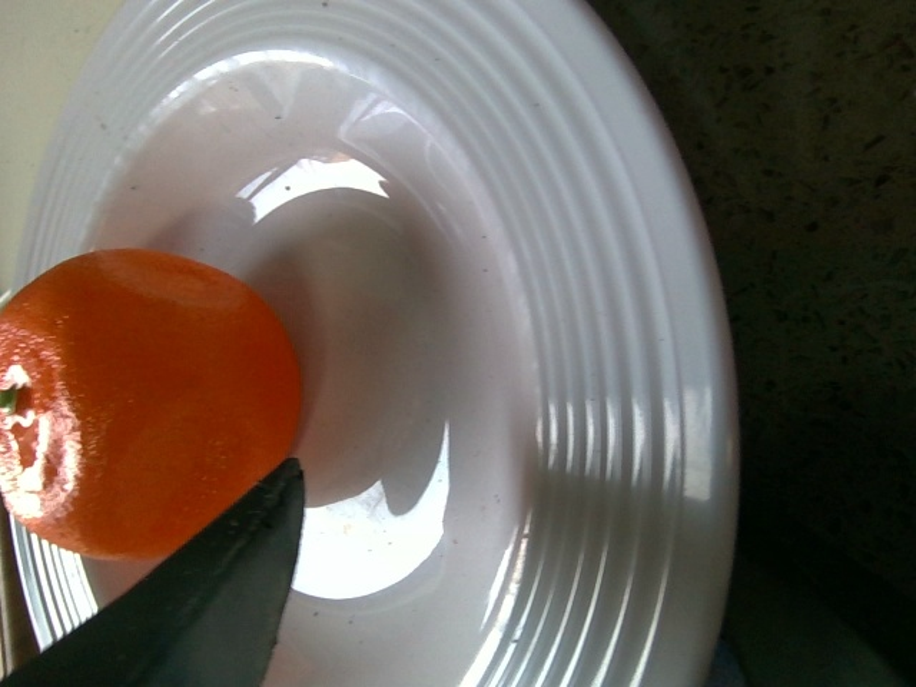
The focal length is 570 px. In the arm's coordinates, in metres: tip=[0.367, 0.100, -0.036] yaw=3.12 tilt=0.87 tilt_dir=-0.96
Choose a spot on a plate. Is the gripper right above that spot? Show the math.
Plate: pixel (447, 186)
Going straight down, the gripper lands at: (506, 477)
Gap right in the picture ≈ -0.007 m
Gap up in the picture ≈ 0.052 m
Picture right, in the arm's axes = (cos(yaw), sin(yaw)) = (cos(3.12), sin(3.12)) = (-1.000, 0.022)
Picture up, in the arm's axes = (-sin(yaw), cos(yaw)) = (-0.022, -1.000)
Move = gap right * picture right + gap up * picture up = -0.007 * (-1.000, 0.022) + 0.052 * (-0.022, -1.000) = (0.006, -0.052) m
Target = tip + move = (0.367, 0.100) + (0.006, -0.052) = (0.373, 0.048) m
Length of the move = sqrt(0.006^2 + (-0.052)^2) = 0.052 m
Lined up (within 0.02 m)? 0.052 >= 0.02, so no
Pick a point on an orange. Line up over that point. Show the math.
Orange: pixel (153, 371)
Going straight down, the gripper lands at: (506, 477)
Gap right in the picture ≈ -0.062 m
Gap up in the picture ≈ 0.019 m
Picture right, in the arm's axes = (cos(yaw), sin(yaw)) = (cos(3.12), sin(3.12)) = (-1.000, 0.022)
Picture up, in the arm's axes = (-sin(yaw), cos(yaw)) = (-0.022, -1.000)
Move = gap right * picture right + gap up * picture up = -0.062 * (-1.000, 0.022) + 0.019 * (-0.022, -1.000) = (0.062, -0.020) m
Target = tip + move = (0.367, 0.100) + (0.062, -0.020) = (0.429, 0.080) m
Length of the move = sqrt(0.062^2 + (-0.020)^2) = 0.065 m
Lined up before the move (within 0.02 m)? 0.065 >= 0.02, so no
